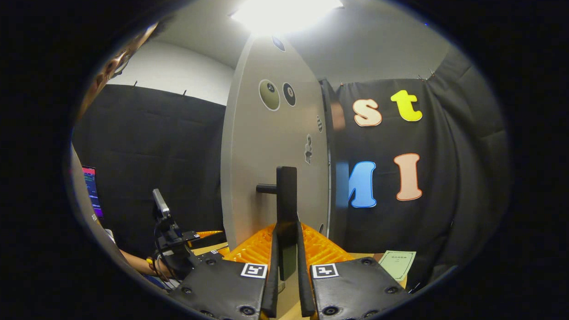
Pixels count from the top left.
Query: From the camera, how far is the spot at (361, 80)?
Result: The camera sees the spot at (361, 80) at a depth of 81.5 centimetres.
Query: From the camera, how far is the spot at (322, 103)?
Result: The camera sees the spot at (322, 103) at a depth of 31.2 centimetres.
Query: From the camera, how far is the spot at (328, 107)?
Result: The camera sees the spot at (328, 107) at a depth of 31.3 centimetres.
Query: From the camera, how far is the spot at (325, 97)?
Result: The camera sees the spot at (325, 97) at a depth of 31.8 centimetres.
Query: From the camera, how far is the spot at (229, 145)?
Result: The camera sees the spot at (229, 145) at a depth of 8.0 centimetres.
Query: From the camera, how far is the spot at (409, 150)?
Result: The camera sees the spot at (409, 150) at a depth of 56.6 centimetres.
